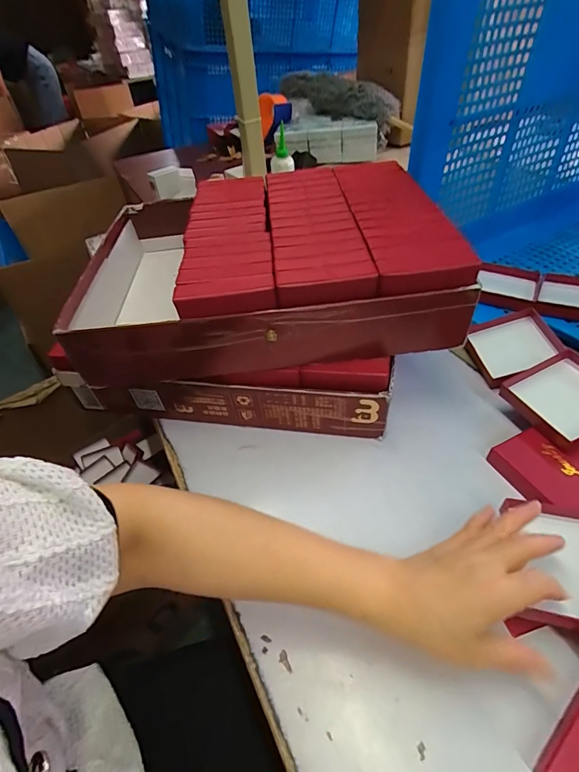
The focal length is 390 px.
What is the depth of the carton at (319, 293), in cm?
47.4
